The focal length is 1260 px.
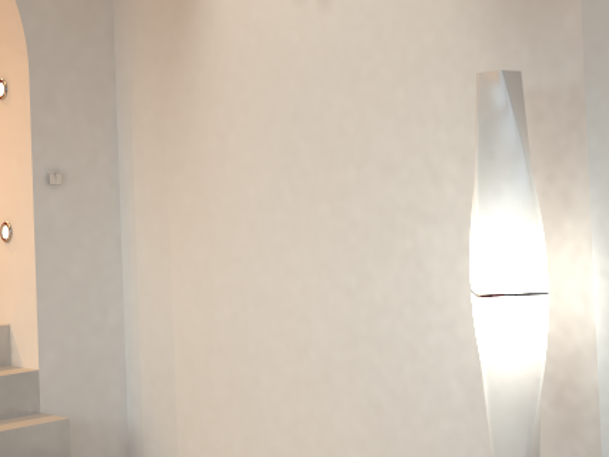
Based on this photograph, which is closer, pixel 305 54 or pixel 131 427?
pixel 305 54

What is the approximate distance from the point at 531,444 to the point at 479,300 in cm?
50

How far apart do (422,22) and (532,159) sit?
73 centimetres

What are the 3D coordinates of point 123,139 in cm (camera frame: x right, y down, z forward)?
(-91, -45, 632)

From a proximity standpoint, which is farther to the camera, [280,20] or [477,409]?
[280,20]

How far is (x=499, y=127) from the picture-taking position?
162 inches

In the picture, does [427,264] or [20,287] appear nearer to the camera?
[427,264]

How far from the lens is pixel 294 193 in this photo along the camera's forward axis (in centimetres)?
544

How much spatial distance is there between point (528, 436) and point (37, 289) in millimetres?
2787

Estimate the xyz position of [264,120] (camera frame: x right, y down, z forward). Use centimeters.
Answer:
(-18, -47, 555)

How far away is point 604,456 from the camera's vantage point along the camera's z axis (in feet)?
13.6

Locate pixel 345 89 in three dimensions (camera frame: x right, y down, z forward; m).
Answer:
(0.17, -0.57, 5.18)

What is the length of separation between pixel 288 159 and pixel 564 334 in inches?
60.5

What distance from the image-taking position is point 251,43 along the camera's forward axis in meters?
5.58

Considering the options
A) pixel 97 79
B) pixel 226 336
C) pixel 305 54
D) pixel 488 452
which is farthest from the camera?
pixel 97 79

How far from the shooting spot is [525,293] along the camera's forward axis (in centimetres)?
408

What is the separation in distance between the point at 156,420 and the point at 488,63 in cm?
262

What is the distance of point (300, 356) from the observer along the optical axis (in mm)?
5469

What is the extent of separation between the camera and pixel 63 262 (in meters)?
6.14

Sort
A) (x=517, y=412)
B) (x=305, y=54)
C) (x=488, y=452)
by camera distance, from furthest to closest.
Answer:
1. (x=305, y=54)
2. (x=488, y=452)
3. (x=517, y=412)

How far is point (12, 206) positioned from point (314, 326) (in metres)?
1.73

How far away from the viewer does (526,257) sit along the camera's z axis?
13.4 ft

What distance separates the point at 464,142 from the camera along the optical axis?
4748 millimetres
